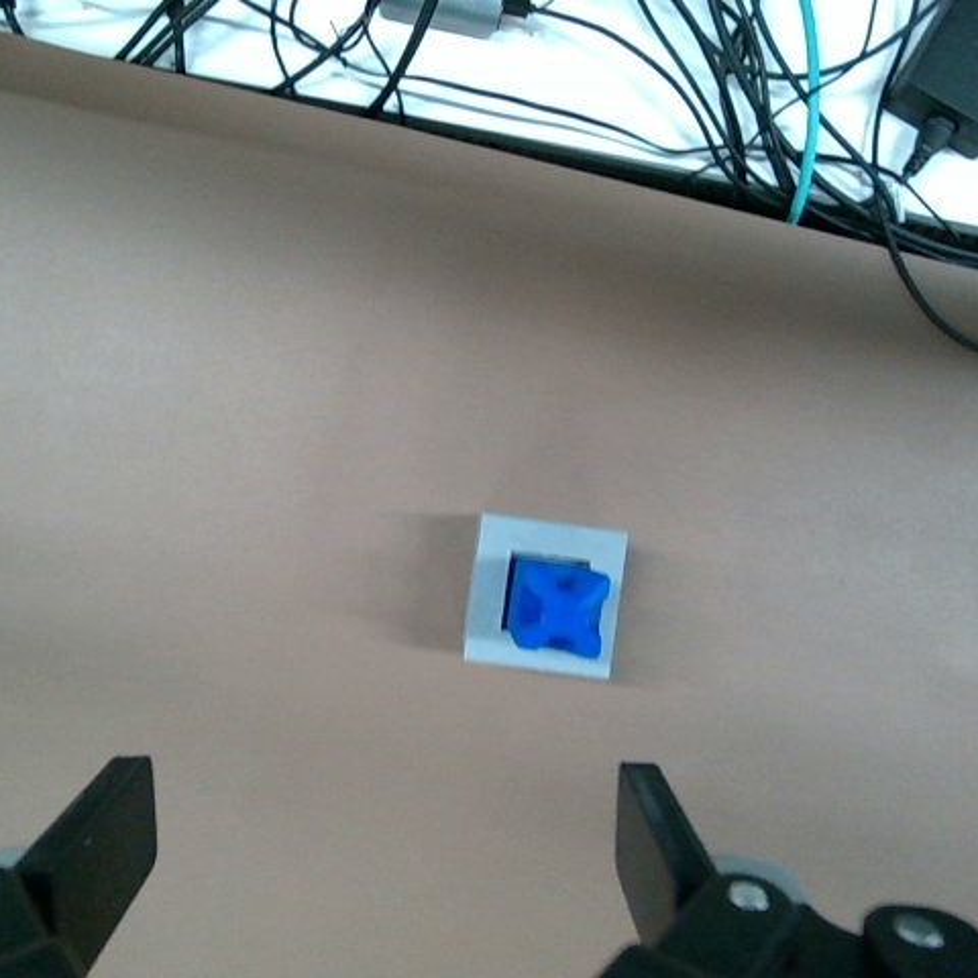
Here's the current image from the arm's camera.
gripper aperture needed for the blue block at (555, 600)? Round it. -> 5 centimeters
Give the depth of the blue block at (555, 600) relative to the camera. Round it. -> 46 centimeters
